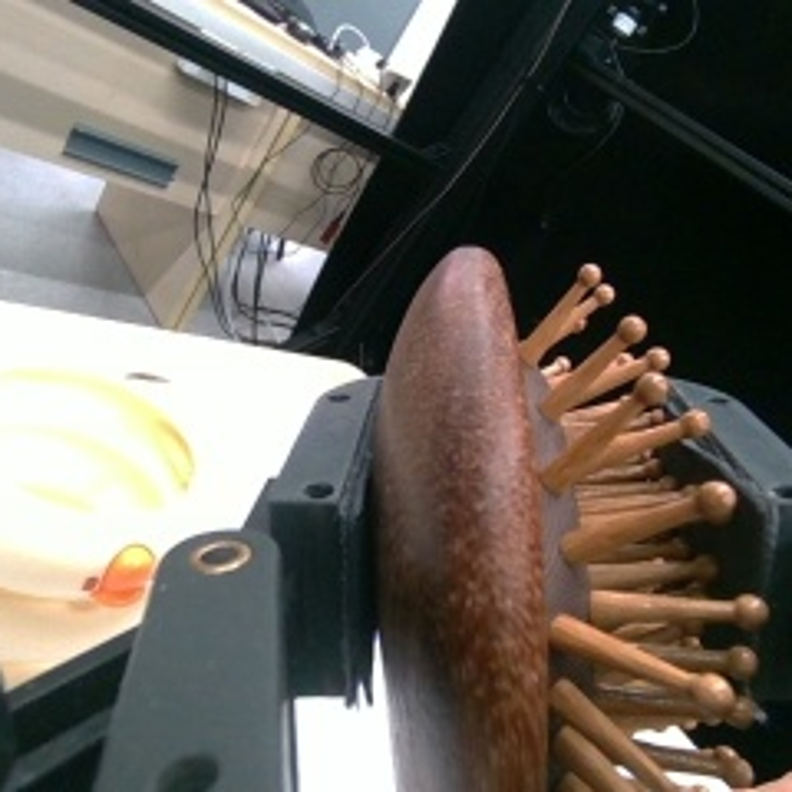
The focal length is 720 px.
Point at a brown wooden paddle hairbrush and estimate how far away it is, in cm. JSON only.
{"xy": [476, 486], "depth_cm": 7.3}
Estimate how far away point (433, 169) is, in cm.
142.5
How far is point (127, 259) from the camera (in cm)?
187.5
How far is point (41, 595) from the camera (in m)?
0.220
